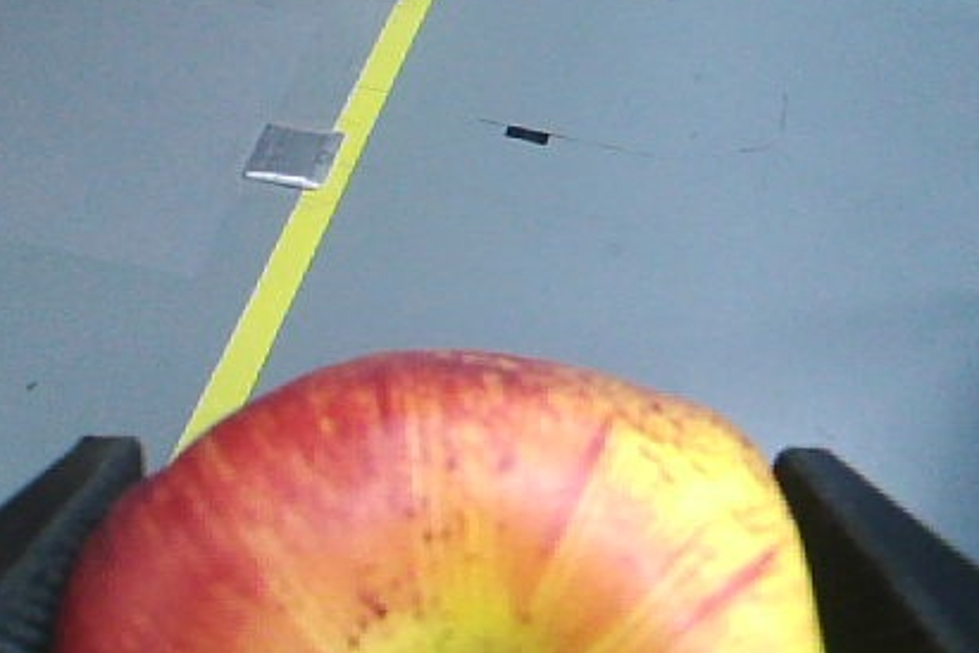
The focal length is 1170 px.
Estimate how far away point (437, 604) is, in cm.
9.7
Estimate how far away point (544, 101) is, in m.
1.735
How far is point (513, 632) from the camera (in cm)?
9.7
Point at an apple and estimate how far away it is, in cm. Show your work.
Position in the image: (446, 594)
Endpoints: (65, 598), (811, 598)
Size in pixels = 811 − 65 = 746 px
True size ≈ 6.5 cm
Depth = focal length × true size / size in pixels = 1170 × 6.5 / 746 = 10.2 cm
